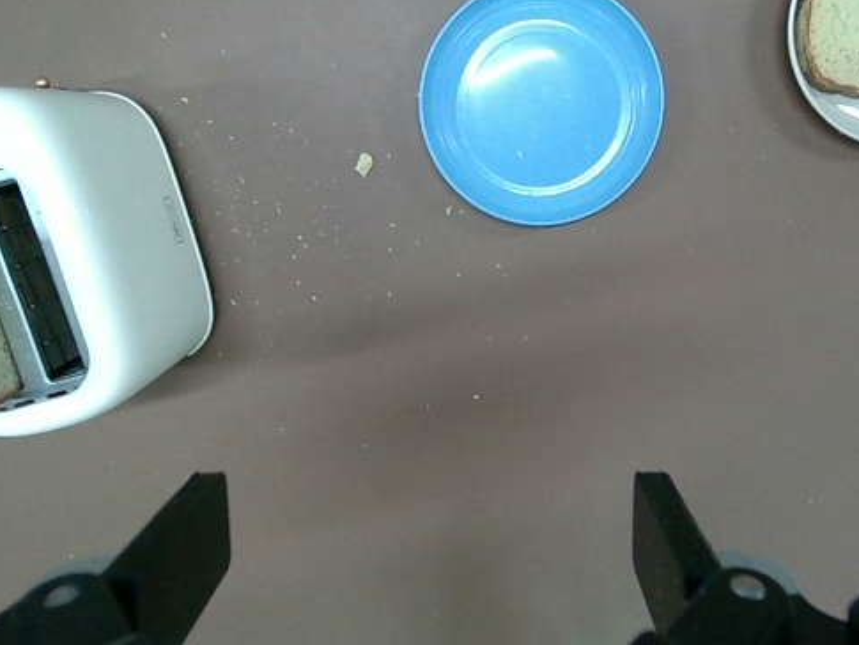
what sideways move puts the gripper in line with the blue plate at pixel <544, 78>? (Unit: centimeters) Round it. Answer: Estimate: 7 centimeters right.
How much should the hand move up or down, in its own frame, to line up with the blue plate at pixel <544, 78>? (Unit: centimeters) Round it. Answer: Move 15 centimeters up.
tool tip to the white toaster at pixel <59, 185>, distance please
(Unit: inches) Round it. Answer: Looks like 14 inches.
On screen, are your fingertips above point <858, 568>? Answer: Yes.
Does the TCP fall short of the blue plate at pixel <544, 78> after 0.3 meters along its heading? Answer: yes
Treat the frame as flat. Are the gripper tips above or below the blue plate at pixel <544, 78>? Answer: The gripper tips appear below the blue plate at pixel <544, 78> in the frame.
